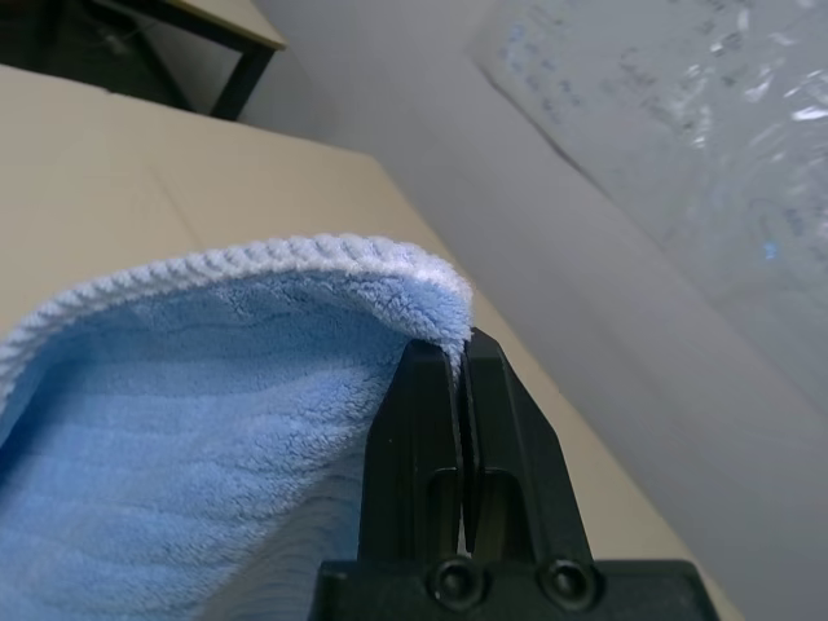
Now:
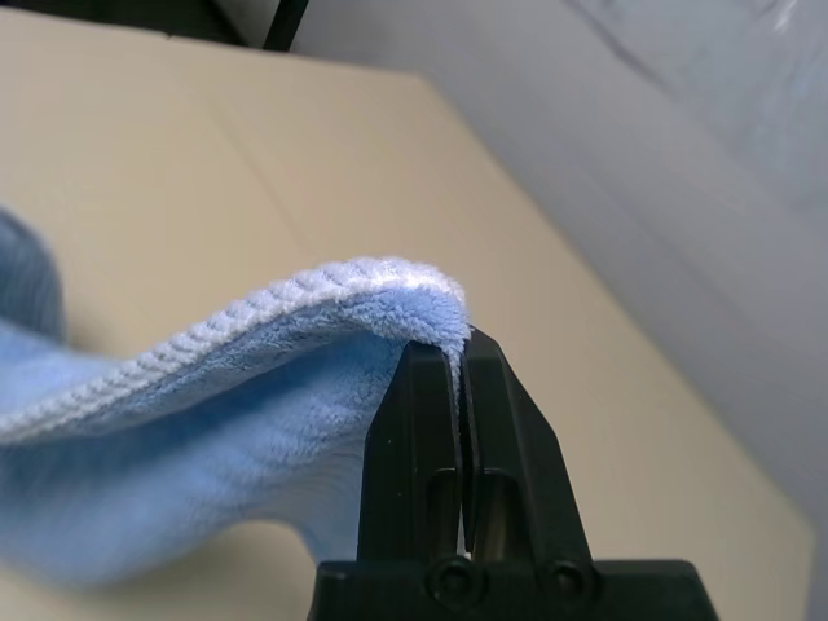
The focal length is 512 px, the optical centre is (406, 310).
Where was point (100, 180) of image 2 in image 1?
[9, 240]
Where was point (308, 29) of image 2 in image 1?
[259, 102]
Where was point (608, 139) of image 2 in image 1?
[549, 232]
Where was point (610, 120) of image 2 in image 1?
[551, 215]
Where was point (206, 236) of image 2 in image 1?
hidden
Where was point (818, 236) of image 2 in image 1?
[740, 336]
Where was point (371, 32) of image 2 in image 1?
[323, 112]
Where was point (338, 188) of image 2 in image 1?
hidden
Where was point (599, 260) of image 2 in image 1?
[539, 348]
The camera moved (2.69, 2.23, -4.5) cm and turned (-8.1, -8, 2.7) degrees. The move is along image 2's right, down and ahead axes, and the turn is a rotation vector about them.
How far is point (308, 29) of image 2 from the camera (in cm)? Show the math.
Same point in image 1: (259, 102)
Lens distortion: small
Without the rotation = (259, 102) rotated by (8.1, 8, -2.7) degrees = (315, 26)
Shift in x = 315 − 308 = 7 px, too small to triangulate
Estimated depth ≈ 166.2 cm
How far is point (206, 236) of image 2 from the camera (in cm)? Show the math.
Same point in image 1: hidden, so can't triangulate
Estimated depth ≈ 53.7 cm
